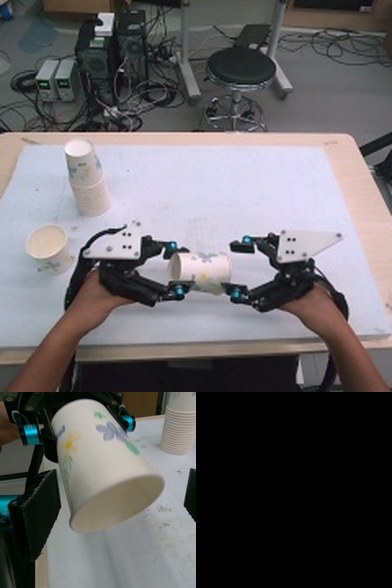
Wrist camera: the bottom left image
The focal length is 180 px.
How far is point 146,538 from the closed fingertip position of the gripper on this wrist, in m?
0.140

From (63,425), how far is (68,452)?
2.4 centimetres

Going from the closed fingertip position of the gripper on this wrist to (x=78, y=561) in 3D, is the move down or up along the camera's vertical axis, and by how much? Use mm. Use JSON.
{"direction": "down", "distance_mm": 79}

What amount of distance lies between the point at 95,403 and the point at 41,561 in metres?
0.184

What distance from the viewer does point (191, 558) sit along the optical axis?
0.204 m

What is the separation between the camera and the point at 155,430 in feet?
1.669

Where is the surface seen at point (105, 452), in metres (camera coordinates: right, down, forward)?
(0.004, -0.021, 0.099)

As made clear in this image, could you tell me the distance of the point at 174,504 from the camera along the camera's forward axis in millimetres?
274

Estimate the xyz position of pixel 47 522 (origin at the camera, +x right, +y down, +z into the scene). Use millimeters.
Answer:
(-25, 16, 90)

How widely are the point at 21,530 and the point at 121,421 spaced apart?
122 mm

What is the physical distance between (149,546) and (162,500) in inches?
3.54

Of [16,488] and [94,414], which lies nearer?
[94,414]

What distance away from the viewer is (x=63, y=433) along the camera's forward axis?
0.394 feet

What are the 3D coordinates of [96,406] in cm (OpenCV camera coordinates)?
(-0.1, -6.1, 13.0)

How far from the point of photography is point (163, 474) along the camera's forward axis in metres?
0.338

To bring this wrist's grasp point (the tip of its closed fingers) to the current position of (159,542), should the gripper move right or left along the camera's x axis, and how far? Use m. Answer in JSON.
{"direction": "right", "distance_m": 0.064}

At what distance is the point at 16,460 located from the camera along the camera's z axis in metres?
1.814

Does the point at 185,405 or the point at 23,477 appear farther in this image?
the point at 23,477

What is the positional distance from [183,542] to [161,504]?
0.235 feet

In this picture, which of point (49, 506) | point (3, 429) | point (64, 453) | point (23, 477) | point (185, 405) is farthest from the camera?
point (23, 477)

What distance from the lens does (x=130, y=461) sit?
0.094 meters

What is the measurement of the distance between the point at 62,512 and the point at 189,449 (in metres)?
0.315

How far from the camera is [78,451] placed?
106 mm

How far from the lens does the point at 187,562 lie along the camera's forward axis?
200 millimetres

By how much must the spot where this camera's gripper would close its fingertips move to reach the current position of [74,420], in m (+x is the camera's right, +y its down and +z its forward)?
(-0.031, -0.053, 0.008)

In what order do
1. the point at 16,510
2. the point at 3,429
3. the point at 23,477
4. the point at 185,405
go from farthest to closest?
the point at 23,477, the point at 185,405, the point at 3,429, the point at 16,510

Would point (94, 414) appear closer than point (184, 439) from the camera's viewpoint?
Yes
